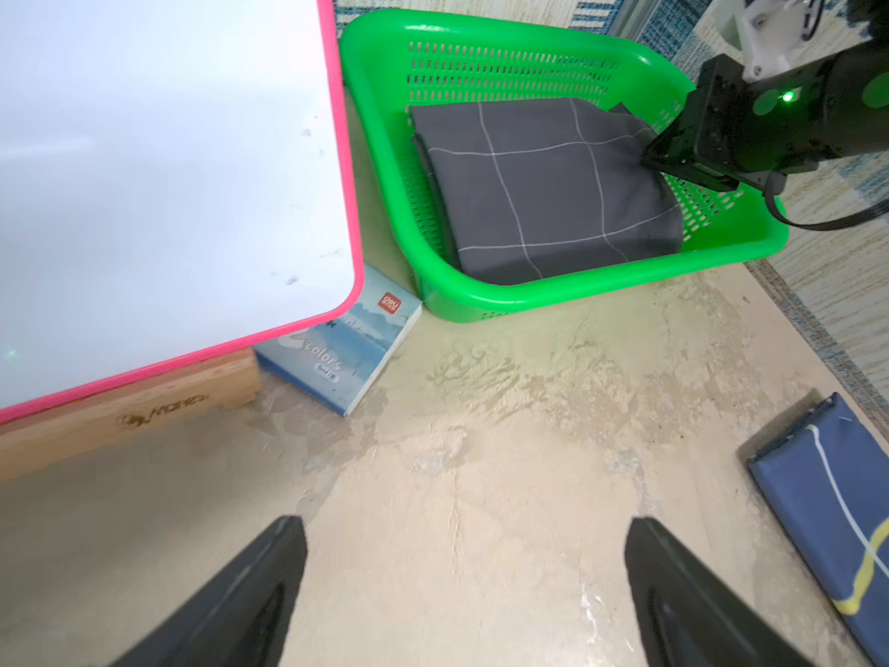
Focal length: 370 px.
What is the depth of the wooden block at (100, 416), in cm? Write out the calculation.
Actual size ≈ 2.3 cm
Opposite edges: (94, 395), (110, 444)
Size in pixels = √((110 − 94)² + (444 − 395)²) = 52 px
Depth = focal length × actual size / size in pixels = 370 × 2.3 / 52 = 16.4 cm
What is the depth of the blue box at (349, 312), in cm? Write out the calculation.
Actual size ≈ 9.7 cm
Opposite edges: (297, 387), (379, 271)
Size in pixels = √((379 − 297)² + (387 − 271)²) = 142 px
Depth = focal length × actual size / size in pixels = 370 × 9.7 / 142 = 25.3 cm
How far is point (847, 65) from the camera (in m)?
0.209
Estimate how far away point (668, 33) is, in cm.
50.8
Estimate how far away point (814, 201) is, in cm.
44.7
